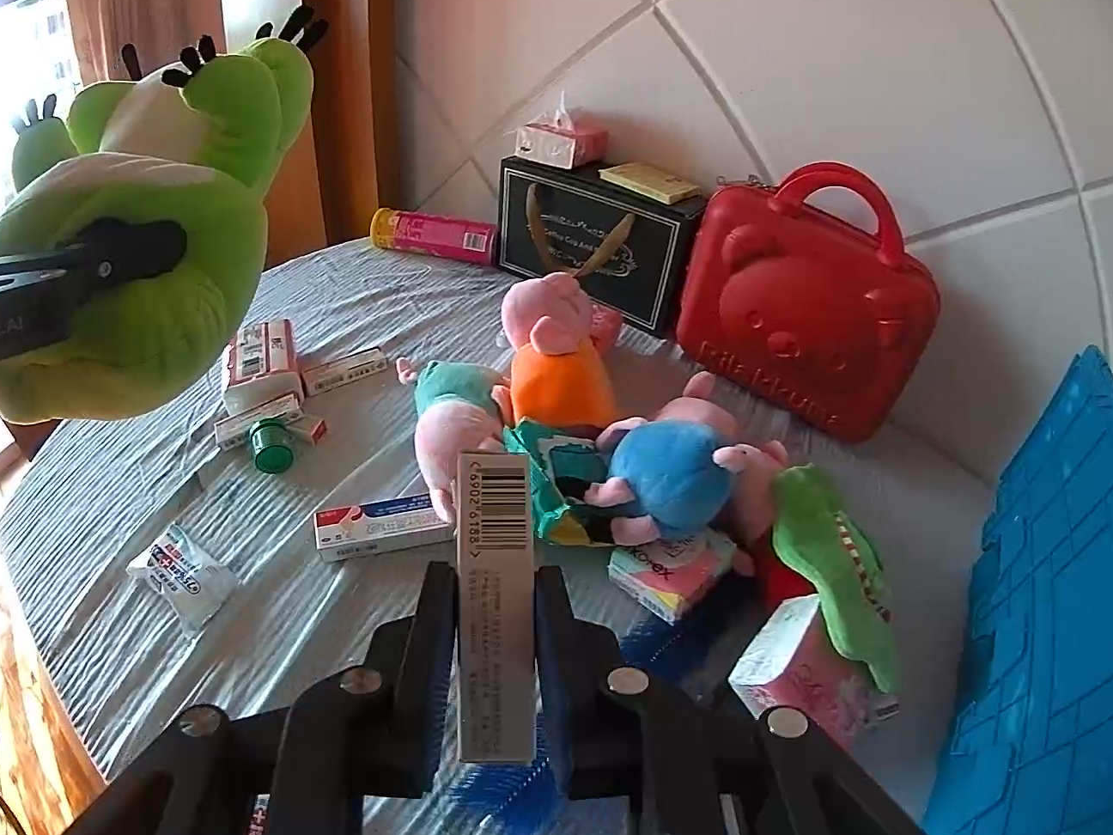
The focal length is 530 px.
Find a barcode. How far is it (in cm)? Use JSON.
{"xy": [501, 486], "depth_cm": 12.2}
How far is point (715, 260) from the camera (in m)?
0.526
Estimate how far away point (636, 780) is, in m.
0.061
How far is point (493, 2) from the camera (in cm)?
60.5
